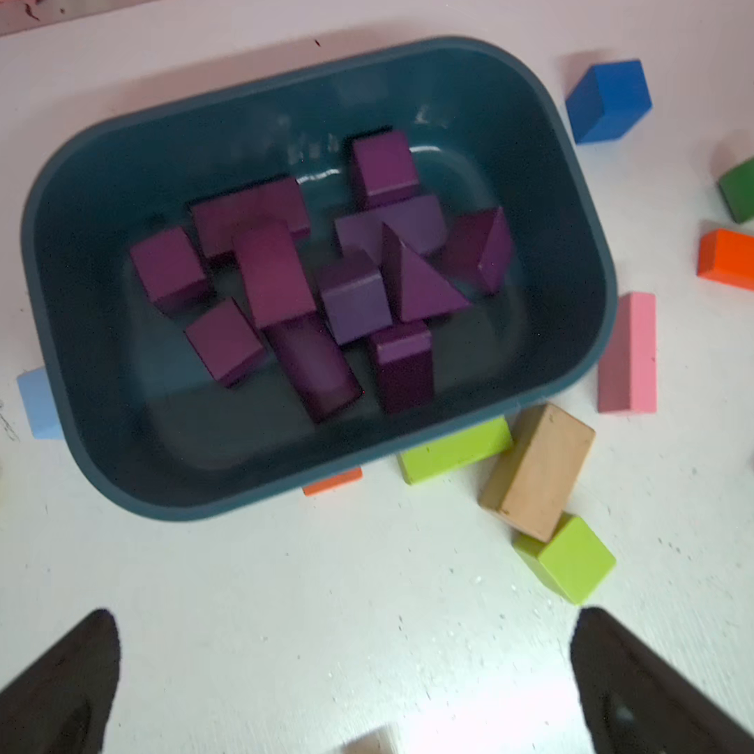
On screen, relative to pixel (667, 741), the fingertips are higher.
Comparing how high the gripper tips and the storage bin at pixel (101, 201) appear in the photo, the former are lower.
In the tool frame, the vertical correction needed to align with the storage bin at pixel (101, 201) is 5.5 centimetres up.
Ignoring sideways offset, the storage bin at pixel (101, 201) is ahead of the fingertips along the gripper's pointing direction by 17.8 centimetres.
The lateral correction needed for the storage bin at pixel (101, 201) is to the left.
